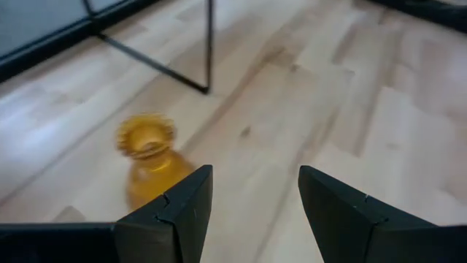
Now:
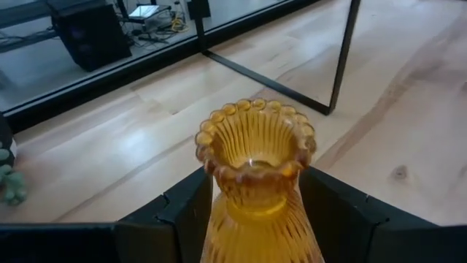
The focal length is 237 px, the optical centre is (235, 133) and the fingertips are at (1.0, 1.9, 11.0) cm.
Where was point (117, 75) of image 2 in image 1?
[12, 64]
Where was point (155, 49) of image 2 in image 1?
[48, 33]
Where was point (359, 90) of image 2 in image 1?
[228, 72]
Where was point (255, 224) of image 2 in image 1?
[158, 175]
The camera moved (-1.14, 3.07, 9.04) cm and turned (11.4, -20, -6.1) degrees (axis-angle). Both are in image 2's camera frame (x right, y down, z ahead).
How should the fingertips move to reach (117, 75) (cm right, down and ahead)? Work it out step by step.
In image 1: (12, 64)
Lens distortion: small
Corrected for the turn = (12, 64) rotated by (-11.4, 20, 6.1) degrees = (142, 108)
Shift in y = 108 - 75 = 33 px
Pixels from centre = 108 - 133 = -25 px
Depth = (focal length · move down - pixels from centre · move ahead) / shift = (237 · 3.07 - (-25) · 9.04) / 33 = (727.59 - (-226)) / 33 = 953.59 / 33 = 28.9 cm
Right of the camera ≈ -14.6 cm
Down from the camera ≈ -7.1 cm
Offset = (right, down, depth) - fingertips = (-14.6, -7.1, 28.9) - (1.0, 1.9, 11.0) = (-15.6, -9.0, 17.9) cm
Would closing now pinch that exact spot? no
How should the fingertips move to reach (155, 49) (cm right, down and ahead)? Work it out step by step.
In image 1: (48, 33)
Lens distortion: small
Corrected for the turn = (48, 33) rotated by (-11.4, 20, 6.1) degrees = (170, 86)
Shift in y = 86 - 49 = 37 px
Pixels from centre = 86 - 133 = -47 px
Depth = (focal length · move down - pixels from centre · move ahead) / shift = (237 · 3.07 - (-47) · 9.04) / 37 = (727.59 - (-424.88)) / 37 = 1152.47 / 37 = 31.1 cm
Right of the camera = (x - centre x) · depth / focal length = (155 - 235) · 31.1 / 237 = -10.5 cm
Down from the camera = (y - centre y) · depth / focal length = (49 - 133) · 31.1 / 237 = -11.0 cm
Offset = (right, down, depth) - fingertips = (-10.5, -11.0, 31.1) - (1.0, 1.9, 11.0) = (-11.5, -12.9, 20.1) cm
Would closing now pinch that exact spot? no
